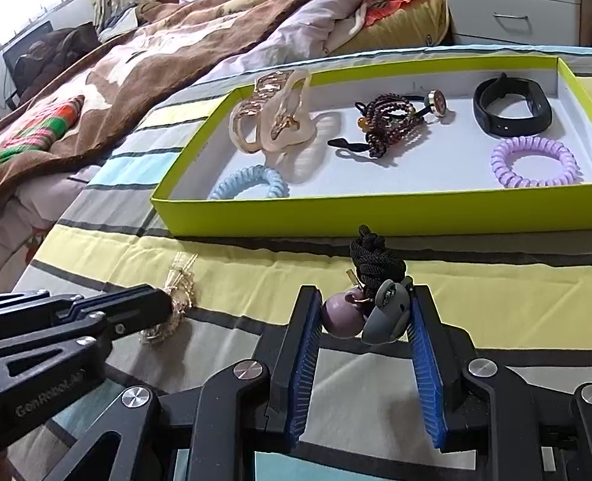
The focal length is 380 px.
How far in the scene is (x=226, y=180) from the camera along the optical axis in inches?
10.04

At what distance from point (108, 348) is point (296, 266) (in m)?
0.10

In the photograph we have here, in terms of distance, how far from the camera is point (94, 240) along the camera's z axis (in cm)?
28.5

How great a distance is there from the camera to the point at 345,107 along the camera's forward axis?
0.29 metres

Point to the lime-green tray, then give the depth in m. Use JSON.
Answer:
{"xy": [394, 215], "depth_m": 0.174}

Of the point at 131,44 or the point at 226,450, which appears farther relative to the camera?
the point at 131,44

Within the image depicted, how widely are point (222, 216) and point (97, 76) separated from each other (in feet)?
3.61

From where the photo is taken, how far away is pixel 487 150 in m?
0.21

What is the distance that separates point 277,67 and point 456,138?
0.862 feet

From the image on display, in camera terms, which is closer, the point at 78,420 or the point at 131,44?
the point at 78,420

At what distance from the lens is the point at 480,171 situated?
19.8 centimetres

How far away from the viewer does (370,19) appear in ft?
2.62

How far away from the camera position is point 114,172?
0.36 m

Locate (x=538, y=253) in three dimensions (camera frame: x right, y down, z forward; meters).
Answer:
(0.114, 0.009, 0.153)

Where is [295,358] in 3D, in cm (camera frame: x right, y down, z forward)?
(-0.1, 2.7, 8.4)

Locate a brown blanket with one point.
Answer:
[131, 63]

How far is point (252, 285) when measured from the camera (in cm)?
20.1

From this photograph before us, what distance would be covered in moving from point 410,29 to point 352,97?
28.85 inches
